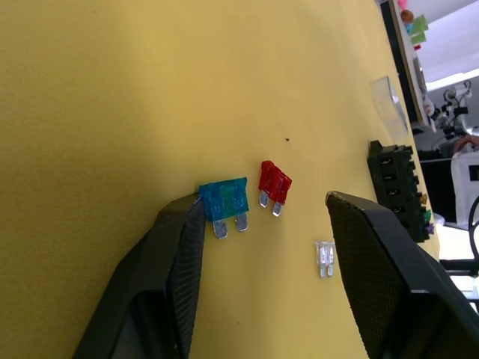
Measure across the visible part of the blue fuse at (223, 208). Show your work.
Real span ≈ 1.4 cm
Edges: (205, 212), (248, 205)
Span in pixels = √((248 - 205)² + (212 - 205)²) = 44 px
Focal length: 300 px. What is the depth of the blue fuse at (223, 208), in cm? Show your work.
Distance = focal length × real span / span in pixels = 300 × 1.4 / 44 = 9.5 cm
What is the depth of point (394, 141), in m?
0.401
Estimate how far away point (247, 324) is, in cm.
9.9
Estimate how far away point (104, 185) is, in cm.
7.6
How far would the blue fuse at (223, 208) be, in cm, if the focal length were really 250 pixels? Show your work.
Distance = focal length × real span / span in pixels = 250 × 1.4 / 44 = 8.0 cm
